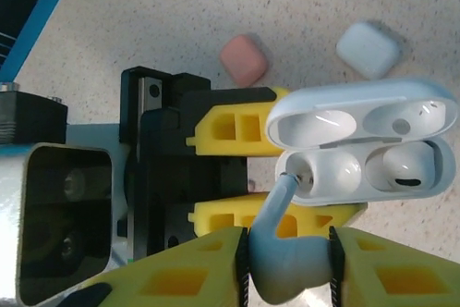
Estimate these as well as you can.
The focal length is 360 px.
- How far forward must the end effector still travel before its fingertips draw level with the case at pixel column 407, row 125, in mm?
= 28
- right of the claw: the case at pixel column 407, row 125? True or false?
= True
